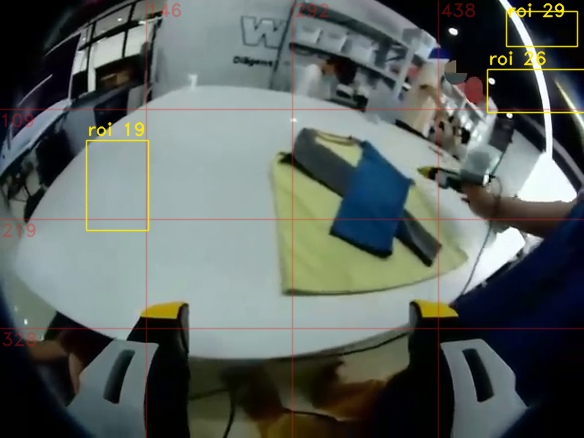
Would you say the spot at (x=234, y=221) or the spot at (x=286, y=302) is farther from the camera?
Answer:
The spot at (x=234, y=221).
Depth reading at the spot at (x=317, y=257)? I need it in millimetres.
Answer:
206 mm.
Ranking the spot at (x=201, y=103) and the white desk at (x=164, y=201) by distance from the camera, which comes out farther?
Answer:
The spot at (x=201, y=103).
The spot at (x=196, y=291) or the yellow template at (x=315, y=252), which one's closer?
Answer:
The spot at (x=196, y=291).
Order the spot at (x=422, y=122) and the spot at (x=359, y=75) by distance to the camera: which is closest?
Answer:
The spot at (x=422, y=122).
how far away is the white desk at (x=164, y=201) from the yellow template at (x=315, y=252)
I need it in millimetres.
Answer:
200 mm.
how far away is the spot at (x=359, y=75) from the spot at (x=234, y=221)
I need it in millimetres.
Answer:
3163 mm.
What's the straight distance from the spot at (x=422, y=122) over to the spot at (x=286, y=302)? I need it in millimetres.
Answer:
1696 mm.
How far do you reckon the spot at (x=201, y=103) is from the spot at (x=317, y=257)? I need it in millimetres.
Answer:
661 mm.
